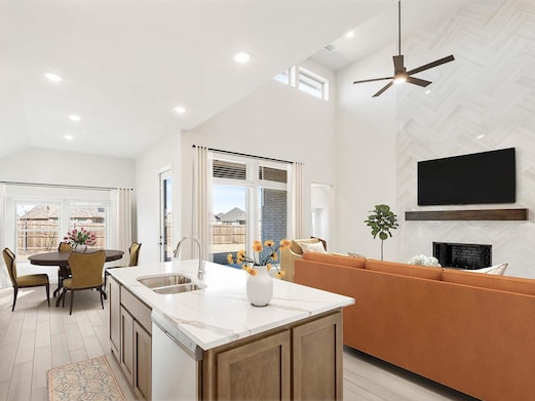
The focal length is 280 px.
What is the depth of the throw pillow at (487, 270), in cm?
219.5
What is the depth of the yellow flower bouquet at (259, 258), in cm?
159.3
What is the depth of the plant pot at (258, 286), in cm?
152.9
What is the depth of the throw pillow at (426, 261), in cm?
288.6
